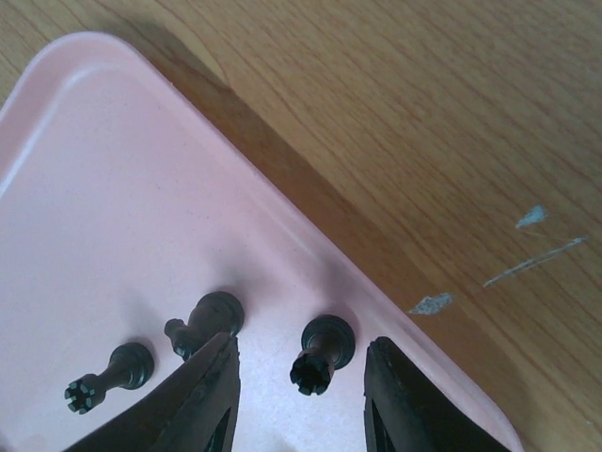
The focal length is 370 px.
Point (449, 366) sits 103 mm from the camera.
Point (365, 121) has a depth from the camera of 117 mm.
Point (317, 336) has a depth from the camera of 115 mm.
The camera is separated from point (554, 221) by 104 mm.
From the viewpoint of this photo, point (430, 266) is 114 mm away.
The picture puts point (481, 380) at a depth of 112 mm.
